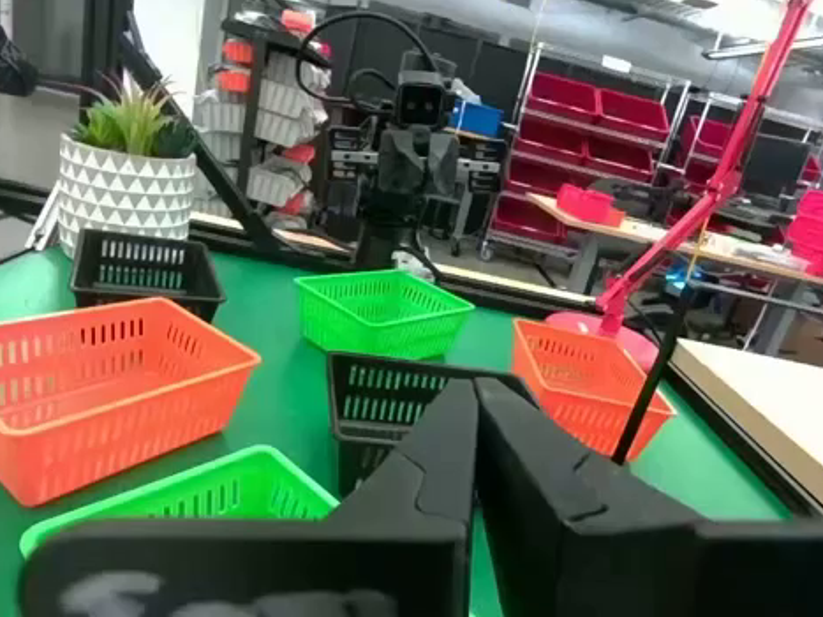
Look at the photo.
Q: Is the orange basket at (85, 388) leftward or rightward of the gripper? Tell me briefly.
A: Should be left.
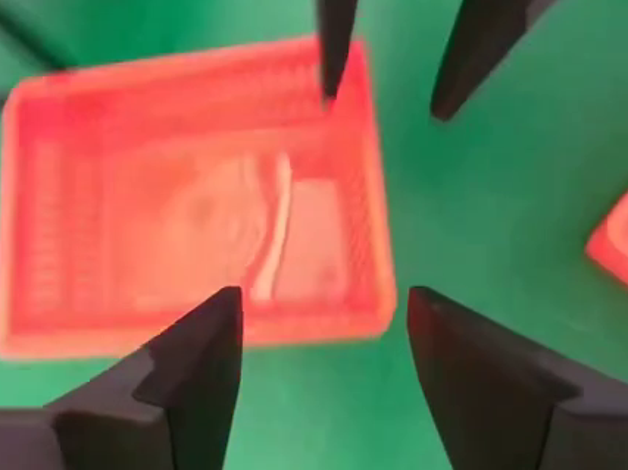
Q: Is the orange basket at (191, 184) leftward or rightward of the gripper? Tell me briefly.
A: Should be left.
